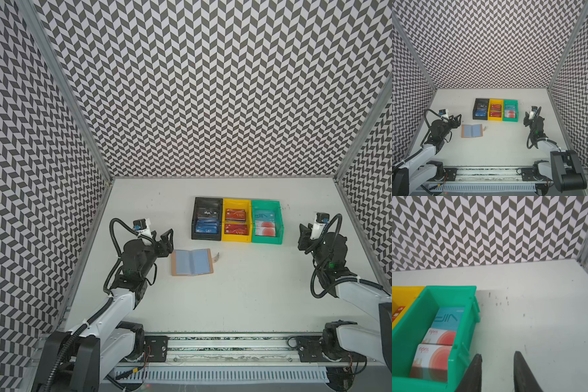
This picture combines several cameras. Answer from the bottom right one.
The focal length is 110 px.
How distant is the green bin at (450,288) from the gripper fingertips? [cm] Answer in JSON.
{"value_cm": 18.2}
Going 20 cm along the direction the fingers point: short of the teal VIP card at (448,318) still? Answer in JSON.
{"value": false}
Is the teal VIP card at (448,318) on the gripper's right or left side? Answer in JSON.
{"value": "left"}
